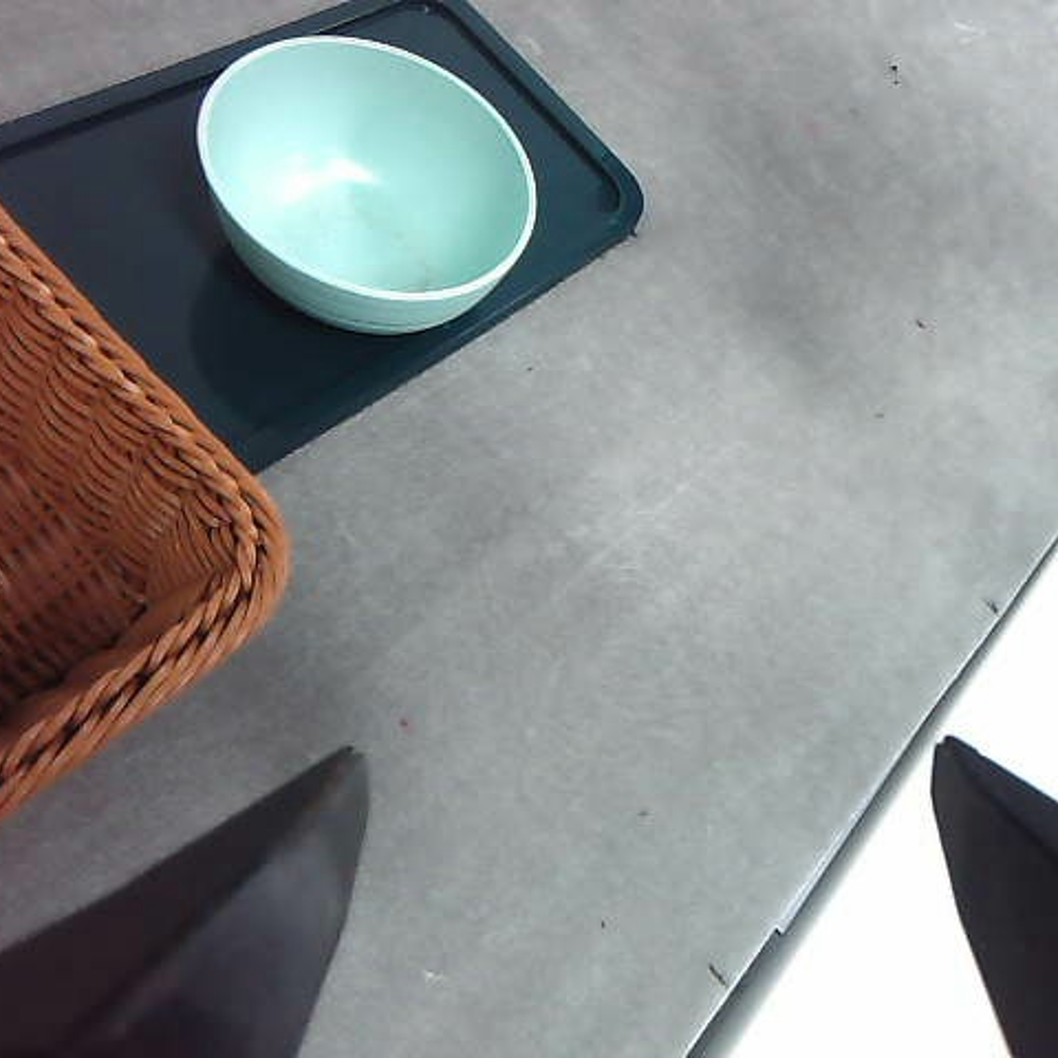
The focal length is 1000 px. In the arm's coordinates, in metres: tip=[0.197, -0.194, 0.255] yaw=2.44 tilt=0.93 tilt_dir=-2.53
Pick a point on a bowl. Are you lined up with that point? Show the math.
Bowl: at (366, 177)
Spot straight below the gripper: (414, 982)
Gap right in the image ≈ -0.059 m
Gap up in the image ≈ 0.306 m
Image right, in the arm's axes = (cos(yaw), sin(yaw)) = (cos(2.44), sin(2.44)) = (-0.764, 0.645)
Image up, in the arm's axes = (-sin(yaw), cos(yaw)) = (-0.645, -0.764)
Move = gap right × image right + gap up × image up = -0.059 × (-0.764, 0.645) + 0.306 × (-0.645, -0.764) = (-0.152, -0.272) m
Target = tip + move = (0.197, -0.194) + (-0.152, -0.272) = (0.045, -0.466) m
Length of the move = √((-0.152)² + (-0.272)²) = 0.312 m
Lined up (within 0.02 m)? 0.312 ≥ 0.02, so no
